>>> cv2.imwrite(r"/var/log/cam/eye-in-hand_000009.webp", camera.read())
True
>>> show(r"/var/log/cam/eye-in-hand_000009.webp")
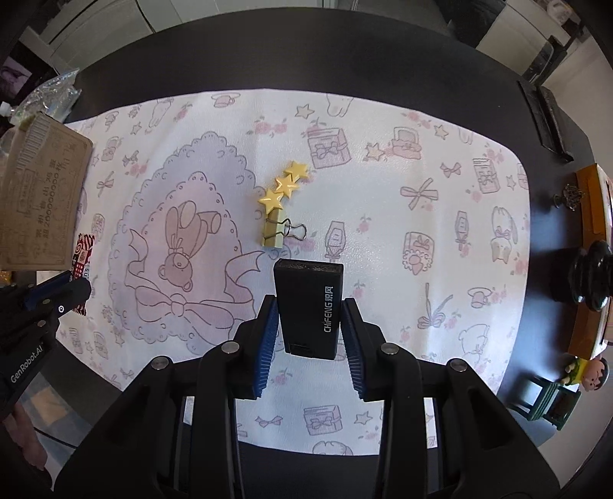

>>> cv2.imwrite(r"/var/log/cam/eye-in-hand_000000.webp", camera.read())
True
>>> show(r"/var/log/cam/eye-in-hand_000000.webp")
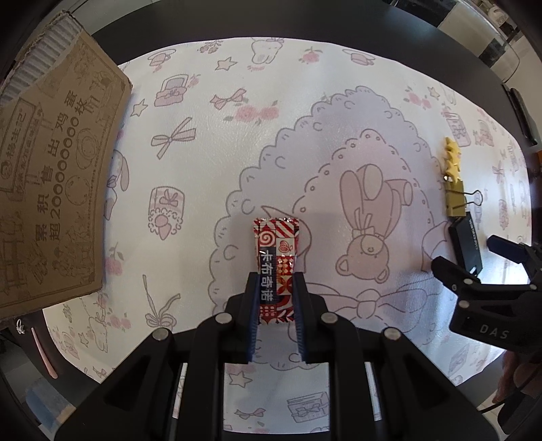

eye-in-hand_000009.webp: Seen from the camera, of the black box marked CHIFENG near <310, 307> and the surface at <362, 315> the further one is the surface at <362, 315>.
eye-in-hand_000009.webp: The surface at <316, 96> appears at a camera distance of 8.3 in.
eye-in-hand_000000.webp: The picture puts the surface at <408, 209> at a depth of 5.2 in.
